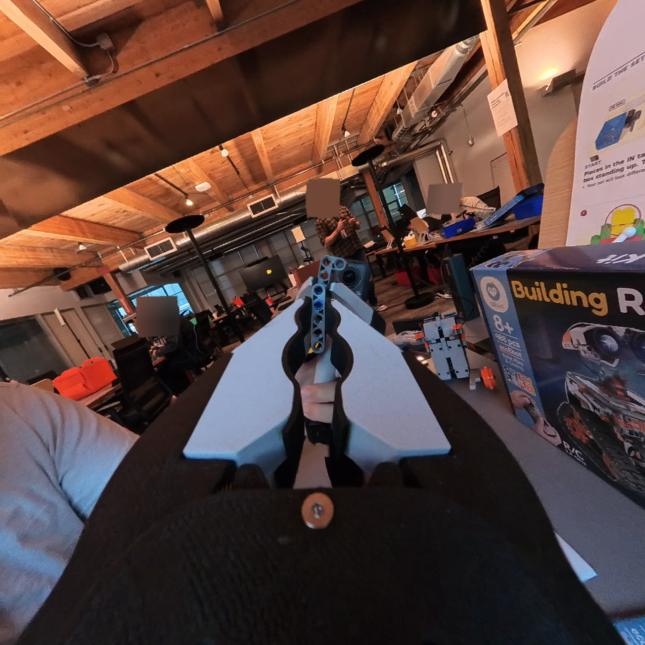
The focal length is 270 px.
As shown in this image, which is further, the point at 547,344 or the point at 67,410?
the point at 67,410

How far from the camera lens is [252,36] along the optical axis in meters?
2.42

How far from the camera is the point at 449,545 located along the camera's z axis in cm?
4.6

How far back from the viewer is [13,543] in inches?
10.69

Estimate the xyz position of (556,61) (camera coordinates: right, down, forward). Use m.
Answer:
(3.845, -4.293, 4.453)

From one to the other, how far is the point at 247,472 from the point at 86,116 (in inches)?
147.09

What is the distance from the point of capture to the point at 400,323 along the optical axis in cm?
79.0

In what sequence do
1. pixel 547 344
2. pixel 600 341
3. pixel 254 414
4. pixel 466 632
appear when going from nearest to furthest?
pixel 466 632, pixel 254 414, pixel 600 341, pixel 547 344

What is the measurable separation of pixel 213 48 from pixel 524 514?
3580 mm

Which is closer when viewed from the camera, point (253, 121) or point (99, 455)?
point (99, 455)

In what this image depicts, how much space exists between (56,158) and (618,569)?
4.15 m

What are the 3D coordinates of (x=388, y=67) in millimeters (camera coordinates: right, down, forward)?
(695, -2687, 2850)

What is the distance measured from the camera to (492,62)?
272.2 cm

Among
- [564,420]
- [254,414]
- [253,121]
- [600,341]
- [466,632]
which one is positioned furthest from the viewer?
[253,121]

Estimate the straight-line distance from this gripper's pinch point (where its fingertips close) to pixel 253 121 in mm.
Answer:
3625

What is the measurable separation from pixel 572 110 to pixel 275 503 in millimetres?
7252

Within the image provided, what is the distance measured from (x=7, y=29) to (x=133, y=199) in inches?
113.21

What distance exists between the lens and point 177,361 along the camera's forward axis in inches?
130.63

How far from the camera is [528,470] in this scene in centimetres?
30.7

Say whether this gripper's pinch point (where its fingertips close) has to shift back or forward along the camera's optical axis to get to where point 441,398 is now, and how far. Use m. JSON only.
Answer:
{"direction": "back", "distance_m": 0.076}

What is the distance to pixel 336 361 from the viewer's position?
108 mm

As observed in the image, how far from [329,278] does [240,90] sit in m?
3.51

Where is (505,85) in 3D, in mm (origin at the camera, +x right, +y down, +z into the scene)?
(1802, -2343, 2671)

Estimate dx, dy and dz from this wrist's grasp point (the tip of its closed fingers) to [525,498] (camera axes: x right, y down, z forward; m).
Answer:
(0.043, 0.049, -0.098)

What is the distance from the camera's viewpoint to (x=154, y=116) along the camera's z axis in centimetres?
265.9

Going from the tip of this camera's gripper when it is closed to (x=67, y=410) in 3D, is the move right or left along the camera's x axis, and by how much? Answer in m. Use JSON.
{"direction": "left", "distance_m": 0.336}

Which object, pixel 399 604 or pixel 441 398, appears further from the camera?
pixel 441 398
